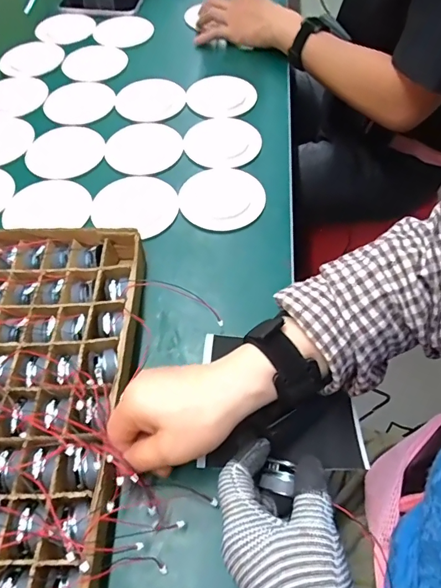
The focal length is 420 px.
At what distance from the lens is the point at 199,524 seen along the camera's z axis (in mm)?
325

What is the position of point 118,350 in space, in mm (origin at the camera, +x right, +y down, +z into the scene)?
(-87, 48, 359)

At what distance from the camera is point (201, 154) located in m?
0.55

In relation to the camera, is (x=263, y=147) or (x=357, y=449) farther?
(x=263, y=147)

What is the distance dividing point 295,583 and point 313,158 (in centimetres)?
67.2

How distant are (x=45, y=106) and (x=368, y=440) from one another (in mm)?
630

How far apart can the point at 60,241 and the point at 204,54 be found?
455mm

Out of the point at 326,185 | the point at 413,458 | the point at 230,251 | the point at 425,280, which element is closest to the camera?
the point at 425,280

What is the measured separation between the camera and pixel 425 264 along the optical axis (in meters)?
0.29

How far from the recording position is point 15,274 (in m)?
0.40

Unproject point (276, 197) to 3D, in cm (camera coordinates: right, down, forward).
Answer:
(6.7, -11.5, 50.2)

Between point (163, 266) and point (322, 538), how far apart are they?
299mm

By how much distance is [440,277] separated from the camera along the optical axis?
29.3cm

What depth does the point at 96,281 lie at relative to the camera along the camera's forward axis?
400mm

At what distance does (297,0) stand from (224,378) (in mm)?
883

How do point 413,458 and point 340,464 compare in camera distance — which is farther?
point 413,458

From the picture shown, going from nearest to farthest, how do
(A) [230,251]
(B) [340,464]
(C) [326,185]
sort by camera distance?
1. (B) [340,464]
2. (A) [230,251]
3. (C) [326,185]

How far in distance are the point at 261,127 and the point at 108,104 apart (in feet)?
0.75

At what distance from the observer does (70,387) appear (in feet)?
1.11

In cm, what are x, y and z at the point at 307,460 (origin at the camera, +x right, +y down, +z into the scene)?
(6.1, 11.7, 29.3)

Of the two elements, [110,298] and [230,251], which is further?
[230,251]

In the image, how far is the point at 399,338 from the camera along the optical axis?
0.30 m

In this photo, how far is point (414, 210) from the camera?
0.82m
